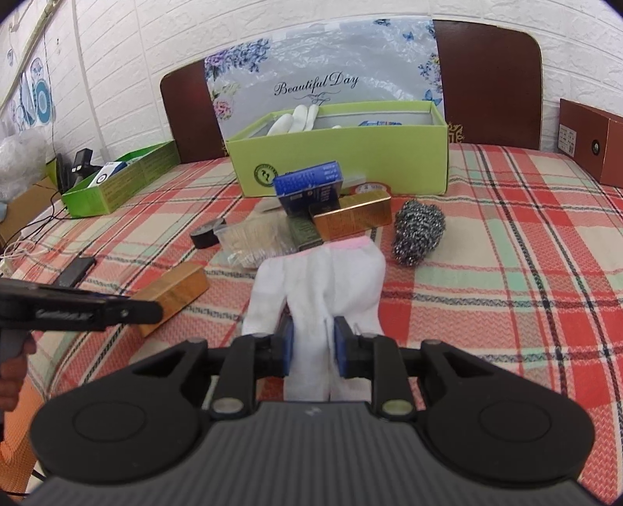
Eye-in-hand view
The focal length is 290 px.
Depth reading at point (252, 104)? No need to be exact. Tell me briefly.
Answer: 55 centimetres.
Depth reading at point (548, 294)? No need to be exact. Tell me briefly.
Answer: 17 centimetres.
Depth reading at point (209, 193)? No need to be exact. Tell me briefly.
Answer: 45 centimetres.
